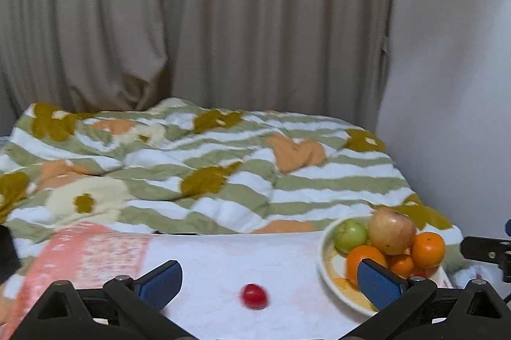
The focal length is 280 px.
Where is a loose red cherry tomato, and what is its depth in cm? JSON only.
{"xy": [254, 295], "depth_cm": 33.9}
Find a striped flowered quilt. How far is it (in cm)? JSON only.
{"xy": [202, 169], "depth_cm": 89.1}
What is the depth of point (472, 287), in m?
0.081
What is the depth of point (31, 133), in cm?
82.8
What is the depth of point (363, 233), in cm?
40.0
